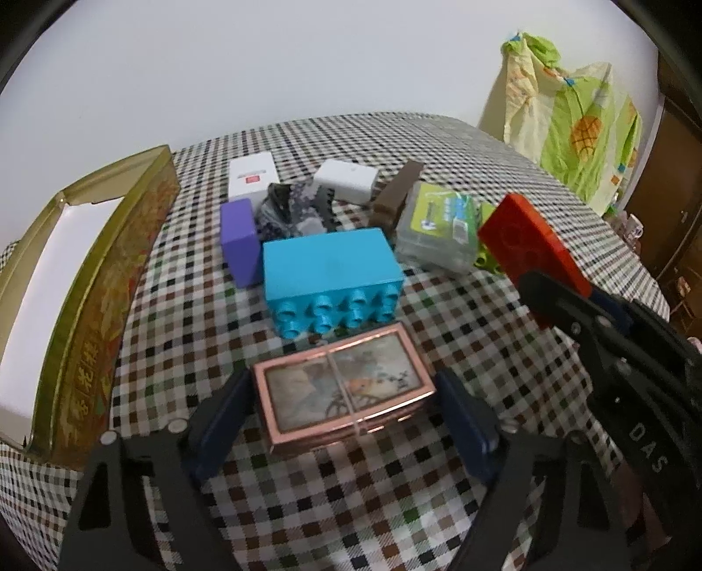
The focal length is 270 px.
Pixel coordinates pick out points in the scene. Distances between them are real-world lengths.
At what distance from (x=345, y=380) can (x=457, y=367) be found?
2.31 inches

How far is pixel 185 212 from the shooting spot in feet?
0.626

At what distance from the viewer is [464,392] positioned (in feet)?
0.290

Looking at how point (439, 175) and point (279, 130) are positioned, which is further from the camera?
point (279, 130)

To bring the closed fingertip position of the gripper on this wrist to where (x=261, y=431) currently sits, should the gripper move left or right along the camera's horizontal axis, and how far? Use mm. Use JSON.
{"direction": "left", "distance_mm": 33}

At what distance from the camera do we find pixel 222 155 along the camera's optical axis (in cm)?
26.3

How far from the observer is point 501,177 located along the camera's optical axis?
0.872ft

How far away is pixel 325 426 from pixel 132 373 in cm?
10.6

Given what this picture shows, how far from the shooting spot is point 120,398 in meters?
0.096

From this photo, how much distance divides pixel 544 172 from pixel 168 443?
1.753ft

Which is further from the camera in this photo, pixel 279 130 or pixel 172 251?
pixel 279 130

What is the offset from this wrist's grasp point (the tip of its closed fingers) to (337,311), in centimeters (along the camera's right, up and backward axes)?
(-0.2, 3.0, 0.9)

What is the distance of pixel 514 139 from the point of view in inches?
16.67

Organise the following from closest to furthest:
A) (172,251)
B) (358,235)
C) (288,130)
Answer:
1. (358,235)
2. (172,251)
3. (288,130)

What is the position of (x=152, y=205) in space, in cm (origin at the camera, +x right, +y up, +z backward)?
(-14.7, 7.3, -16.2)

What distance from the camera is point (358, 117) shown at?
36.2cm

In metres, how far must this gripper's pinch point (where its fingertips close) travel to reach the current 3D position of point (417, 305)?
0.053

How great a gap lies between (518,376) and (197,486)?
14.9 cm

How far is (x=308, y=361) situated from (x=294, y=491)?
0.178 feet

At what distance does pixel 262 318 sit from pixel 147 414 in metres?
0.079

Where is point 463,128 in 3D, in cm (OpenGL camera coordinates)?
(22.6, 32.0, -39.3)

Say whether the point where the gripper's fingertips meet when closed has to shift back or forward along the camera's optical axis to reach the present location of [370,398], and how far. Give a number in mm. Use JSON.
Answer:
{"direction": "back", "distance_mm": 34}

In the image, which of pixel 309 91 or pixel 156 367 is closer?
pixel 156 367

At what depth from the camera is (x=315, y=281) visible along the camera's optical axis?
112 mm

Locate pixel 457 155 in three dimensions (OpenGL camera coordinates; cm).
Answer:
(14.8, 18.5, -28.8)

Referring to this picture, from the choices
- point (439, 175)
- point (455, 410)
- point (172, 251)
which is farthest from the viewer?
point (439, 175)

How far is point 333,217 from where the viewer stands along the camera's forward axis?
0.492 feet
